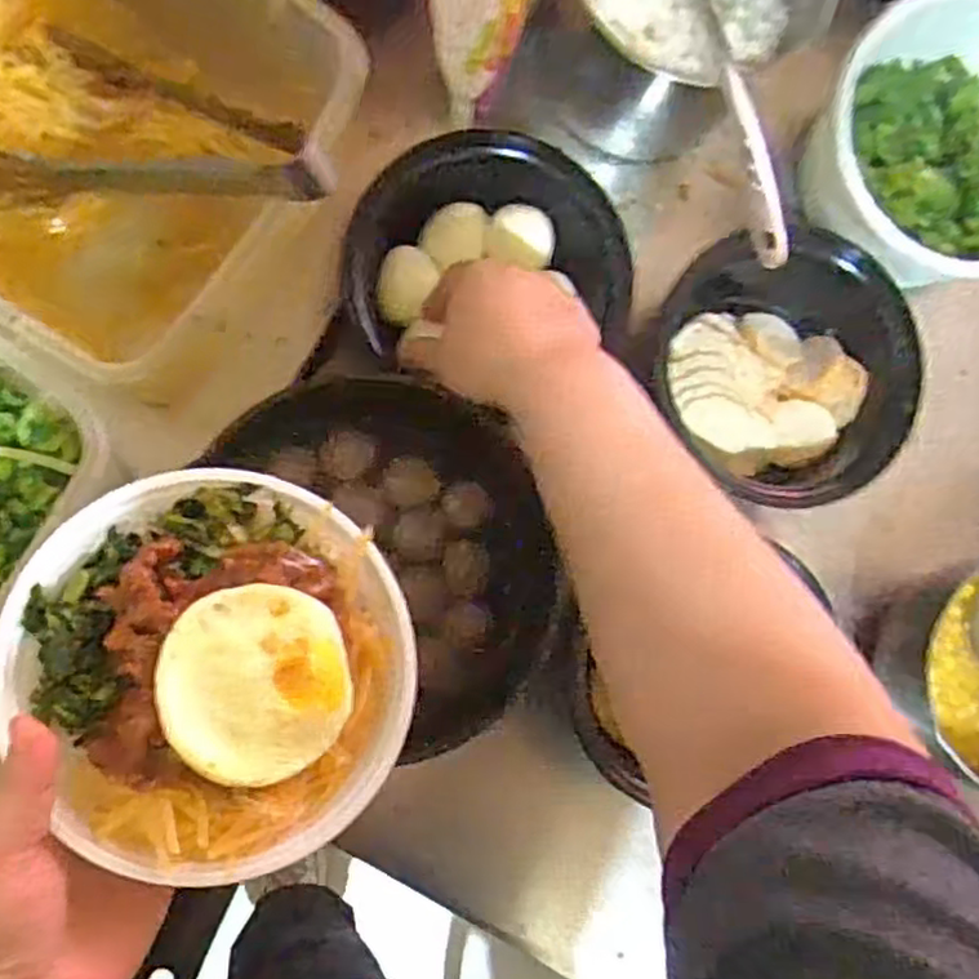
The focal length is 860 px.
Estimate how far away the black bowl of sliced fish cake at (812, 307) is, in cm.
54.5
